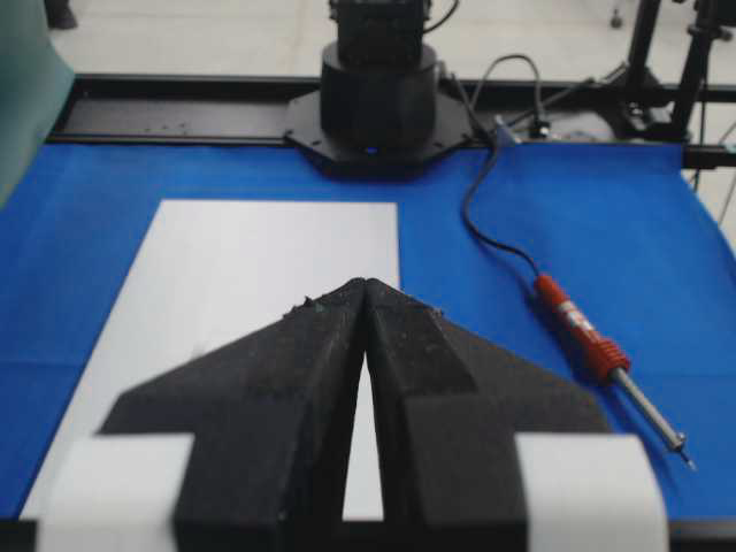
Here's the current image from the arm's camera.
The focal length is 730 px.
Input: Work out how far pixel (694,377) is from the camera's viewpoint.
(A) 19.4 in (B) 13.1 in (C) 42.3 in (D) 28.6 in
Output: A
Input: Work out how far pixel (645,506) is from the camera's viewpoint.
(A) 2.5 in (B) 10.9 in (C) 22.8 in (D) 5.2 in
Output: A
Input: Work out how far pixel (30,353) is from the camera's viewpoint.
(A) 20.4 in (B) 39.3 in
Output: A
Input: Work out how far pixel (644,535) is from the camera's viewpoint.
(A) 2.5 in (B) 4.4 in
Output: A
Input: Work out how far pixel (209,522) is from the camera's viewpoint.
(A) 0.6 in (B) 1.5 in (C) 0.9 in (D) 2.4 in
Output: D
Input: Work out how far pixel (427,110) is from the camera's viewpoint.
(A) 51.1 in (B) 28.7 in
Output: B
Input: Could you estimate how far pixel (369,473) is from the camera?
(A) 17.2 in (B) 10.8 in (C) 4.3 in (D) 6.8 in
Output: A
